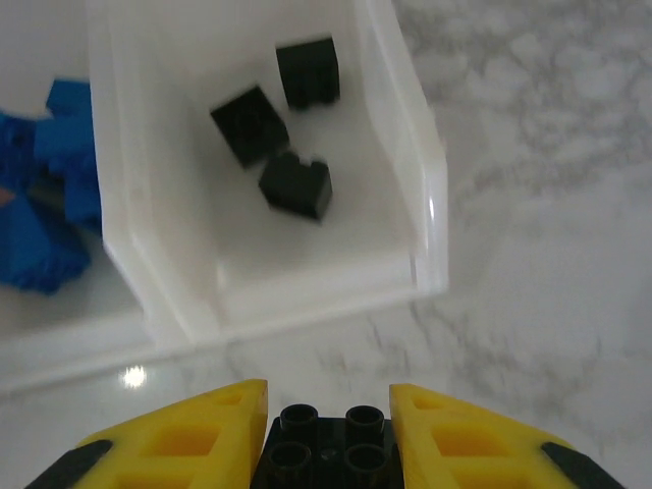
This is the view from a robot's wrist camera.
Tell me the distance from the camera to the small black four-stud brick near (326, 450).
8.1 centimeters.
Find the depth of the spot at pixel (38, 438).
21.0 centimeters.
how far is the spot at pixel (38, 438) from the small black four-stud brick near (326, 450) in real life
20.8 centimeters.
